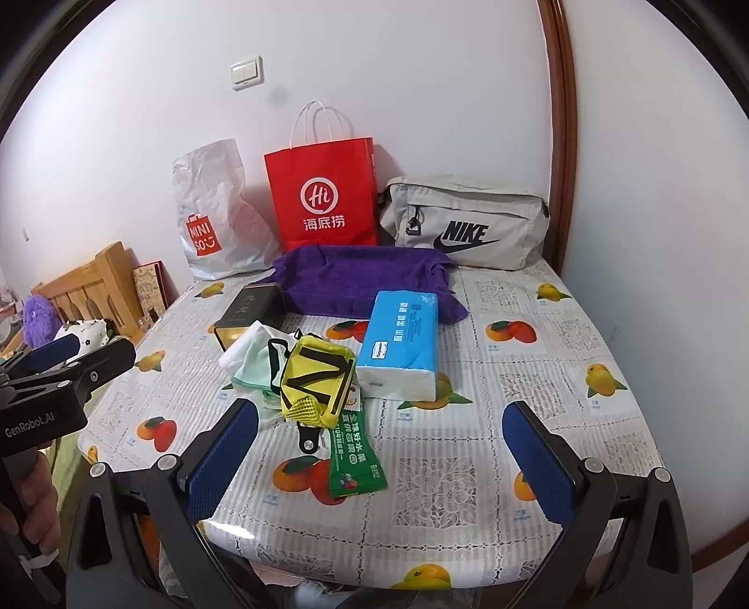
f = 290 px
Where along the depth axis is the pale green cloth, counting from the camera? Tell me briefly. Around 32.4 cm.
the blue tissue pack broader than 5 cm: Yes
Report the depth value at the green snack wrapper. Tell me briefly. Roughly 27.0 cm from the viewpoint.
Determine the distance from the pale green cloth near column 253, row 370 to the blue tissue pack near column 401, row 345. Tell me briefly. ~18.3 cm
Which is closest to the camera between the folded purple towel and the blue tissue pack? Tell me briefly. Closer: the blue tissue pack
